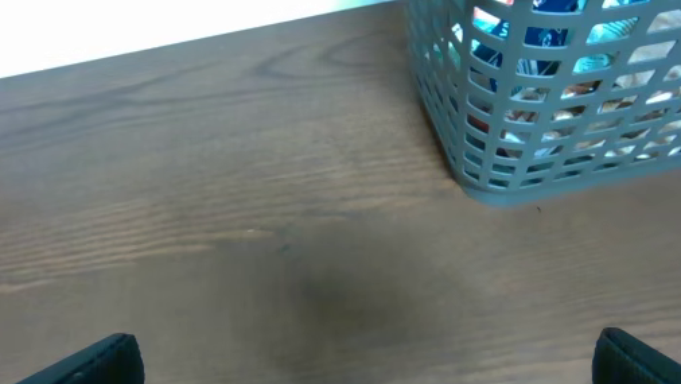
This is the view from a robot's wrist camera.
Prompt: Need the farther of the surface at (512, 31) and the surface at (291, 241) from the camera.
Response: surface at (291, 241)

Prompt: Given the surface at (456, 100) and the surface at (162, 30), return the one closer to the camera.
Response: surface at (456, 100)

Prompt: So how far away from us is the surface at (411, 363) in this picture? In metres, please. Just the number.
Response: 0.346

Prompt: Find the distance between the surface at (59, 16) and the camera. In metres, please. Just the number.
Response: 0.577

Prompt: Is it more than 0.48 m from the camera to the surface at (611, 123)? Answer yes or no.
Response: No.

